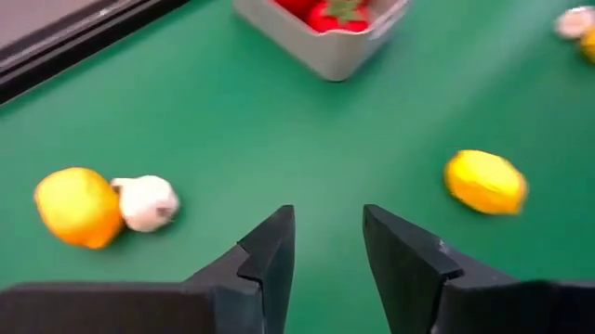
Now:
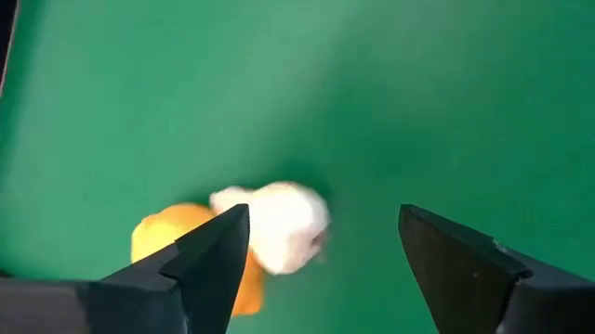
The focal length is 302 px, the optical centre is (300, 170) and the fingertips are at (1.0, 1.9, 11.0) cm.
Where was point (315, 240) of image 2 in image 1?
[162, 212]
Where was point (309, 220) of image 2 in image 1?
[162, 197]
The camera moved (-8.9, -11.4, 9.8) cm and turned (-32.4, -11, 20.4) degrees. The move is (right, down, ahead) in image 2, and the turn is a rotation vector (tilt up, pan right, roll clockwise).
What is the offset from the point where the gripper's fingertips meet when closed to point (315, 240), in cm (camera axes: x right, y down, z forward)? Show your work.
Match in image 1: (162, 212)
Lens distortion: small
Without the rotation = (162, 212) rotated by (32.4, 11, -20.4) degrees = (215, 76)
Parallax in y = 76 − 240 = -164 px
Pixels from centre = 76 − 170 = -94 px
Depth = (focal length × move down − pixels from centre × move ahead) / parallax = (302 × (-11.4) − (-94) × 9.8) / (-164) = (-3442.8 − (-921.2)) / (-164) = -2521.6 / (-164) = 15.4 cm
Right of the camera = (x − centre x) × depth / focal length = (315 − 300) × 15.4 / 302 = 0.8 cm
Down from the camera = (y − centre y) × depth / focal length = (240 − 170) × 15.4 / 302 = 3.6 cm
Offset = (right, down, depth) − fingertips = (0.8, 3.6, 15.4) − (1.0, 1.9, 11.0) = (-0.2, 1.7, 4.4) cm
Between the fingers? no
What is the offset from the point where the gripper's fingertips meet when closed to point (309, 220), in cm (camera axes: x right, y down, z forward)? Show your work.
Match in image 1: (162, 197)
Lens distortion: small
Without the rotation = (162, 197) rotated by (32.4, 11, -20.4) degrees = (207, 62)
Parallax in y = 62 − 220 = -158 px
Pixels from centre = 62 − 170 = -108 px
Depth = (focal length × move down − pixels from centre × move ahead) / parallax = (302 × (-11.4) − (-108) × 9.8) / (-158) = (-3442.8 − (-1058.4)) / (-158) = -2384.4 / (-158) = 15.1 cm
Right of the camera = (x − centre x) × depth / focal length = (309 − 300) × 15.1 / 302 = 0.5 cm
Down from the camera = (y − centre y) × depth / focal length = (220 − 170) × 15.1 / 302 = 2.5 cm
Offset = (right, down, depth) − fingertips = (0.5, 2.5, 15.1) − (1.0, 1.9, 11.0) = (-0.5, 0.6, 4.1) cm
Between the fingers? no
